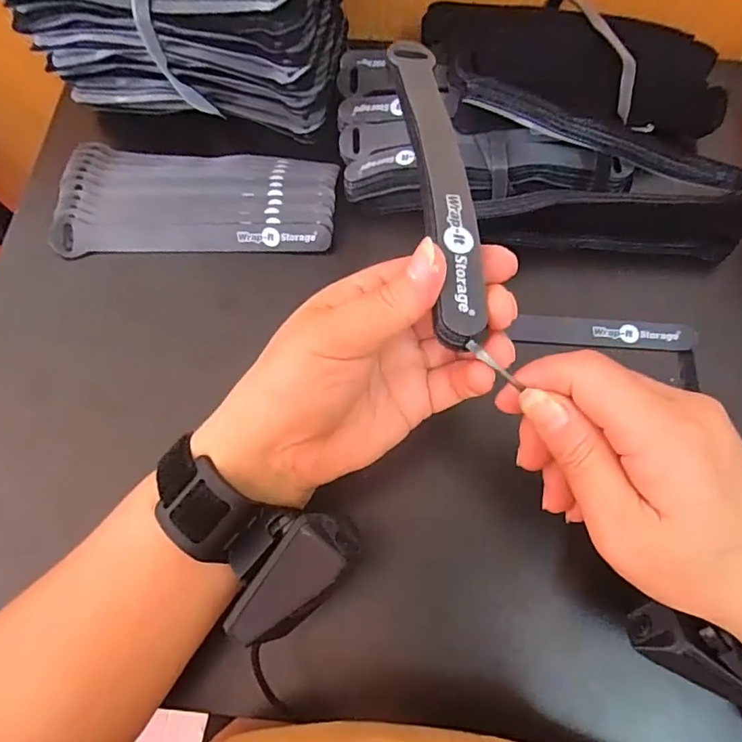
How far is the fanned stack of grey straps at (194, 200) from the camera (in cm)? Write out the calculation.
Edge pixels: (56, 200), (334, 200)
Actual span: about 20.5 cm
Span in the image = 334 - 56 = 278 px
Focal length: about 520 px
Distance from the camera = focal length * actual span / span in the image = 520 * 20.5 / 278 = 38.3 cm
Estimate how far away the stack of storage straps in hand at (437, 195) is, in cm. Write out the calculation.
Edge pixels: (412, 42), (464, 350)
Actual span: about 14.2 cm
Span in the image = sqrt((464 - 412)^2 + (350 - 42)^2) = 312 px
Distance from the camera = focal length * actual span / span in the image = 520 * 14.2 / 312 = 23.7 cm
